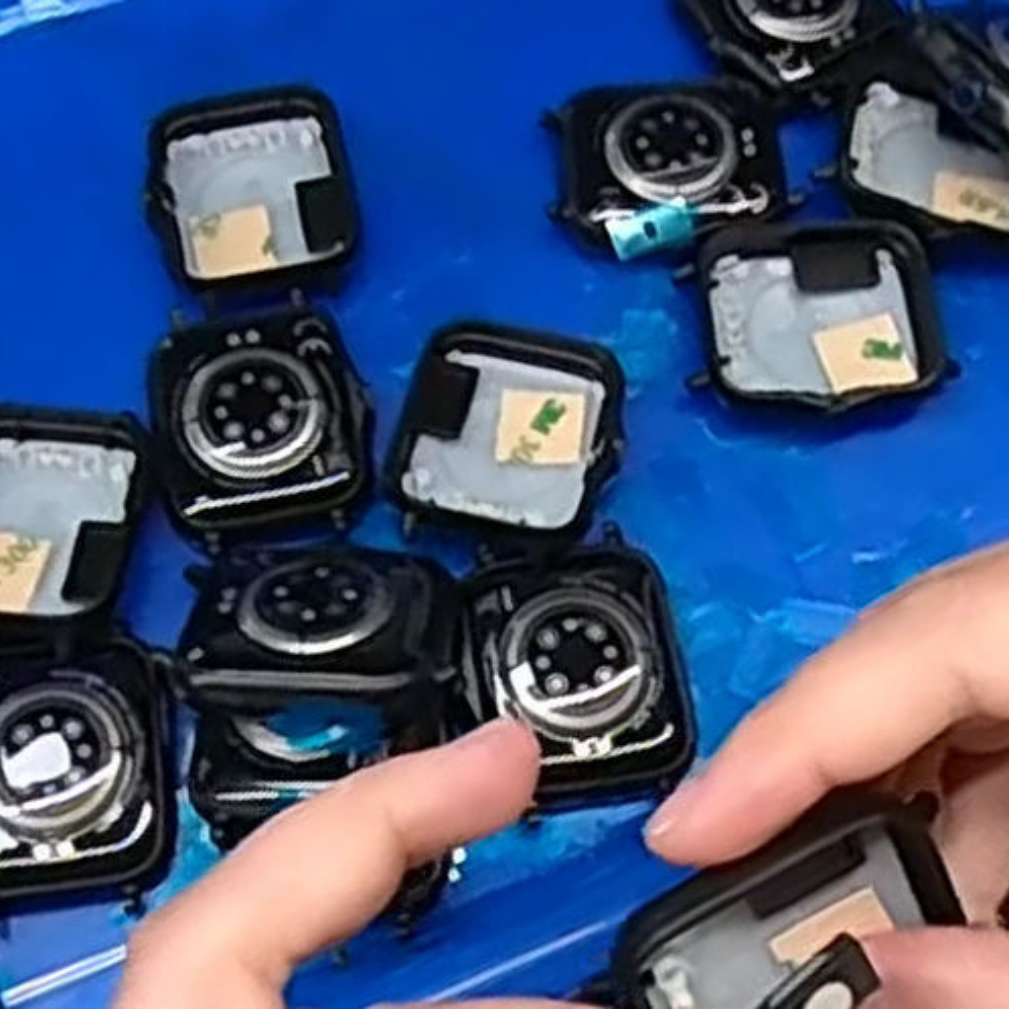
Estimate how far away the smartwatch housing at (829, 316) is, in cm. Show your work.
Edge pixels: (677, 278), (931, 278)
Actual size ~ 4.7 cm
Apparent size = 931 - 677 = 254 px
Focal length ~ 1530 px
Depth = focal length * actual size / apparent size = 1530 * 4.7 / 254 = 28.3 cm
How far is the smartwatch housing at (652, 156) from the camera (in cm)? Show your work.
Edge pixels: (557, 169), (785, 169)
Actual size ~ 4.4 cm
Apparent size = 785 - 557 = 228 px
Depth = focal length * actual size / apparent size = 1530 * 4.4 / 228 = 29.5 cm
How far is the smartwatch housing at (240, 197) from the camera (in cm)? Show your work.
Edge pixels: (251, 89), (249, 299)
Actual size ~ 4.0 cm
Apparent size = sqrt((251 - 249)**2 + (299 - 89)**2) = 210 px
Depth = focal length * actual size / apparent size = 1530 * 4.0 / 210 = 29.1 cm
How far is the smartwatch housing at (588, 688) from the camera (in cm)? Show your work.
Edge pixels: (608, 528), (608, 805)
Actual size ~ 4.6 cm
Apparent size = 805 - 528 = 277 px
Depth = focal length * actual size / apparent size = 1530 * 4.6 / 277 = 25.4 cm
